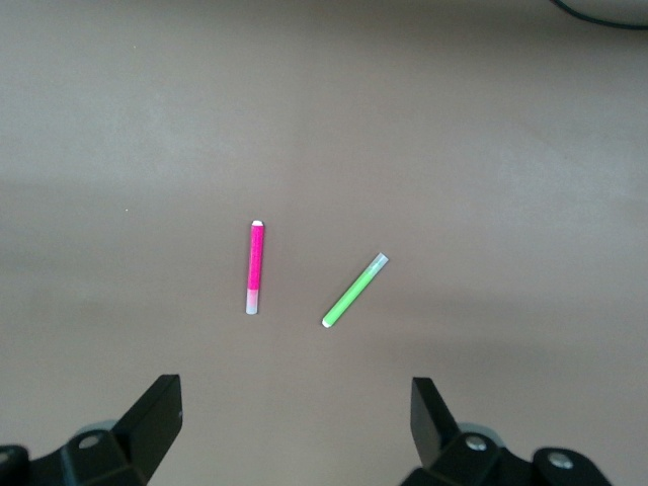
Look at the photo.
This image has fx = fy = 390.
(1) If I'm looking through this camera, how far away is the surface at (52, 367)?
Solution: I'd estimate 57.2 cm.
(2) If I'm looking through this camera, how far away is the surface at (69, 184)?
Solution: I'd estimate 54.5 cm.
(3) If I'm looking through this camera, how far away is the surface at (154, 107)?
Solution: I'd estimate 53.5 cm.
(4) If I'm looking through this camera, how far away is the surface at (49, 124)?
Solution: I'd estimate 53.5 cm.
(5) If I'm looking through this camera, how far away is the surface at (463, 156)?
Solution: I'd estimate 54.8 cm.
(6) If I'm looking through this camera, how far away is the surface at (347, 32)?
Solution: I'd estimate 52.7 cm.
